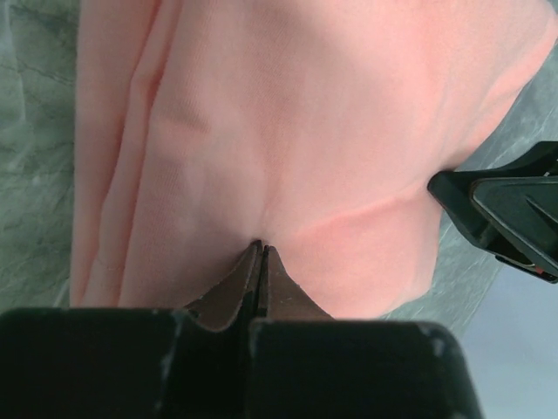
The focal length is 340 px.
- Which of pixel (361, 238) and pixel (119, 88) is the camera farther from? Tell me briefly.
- My answer is pixel (361, 238).
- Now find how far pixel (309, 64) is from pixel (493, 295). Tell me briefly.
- The distance is about 71.8 cm.
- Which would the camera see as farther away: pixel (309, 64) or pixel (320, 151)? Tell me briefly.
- The farther one is pixel (320, 151).
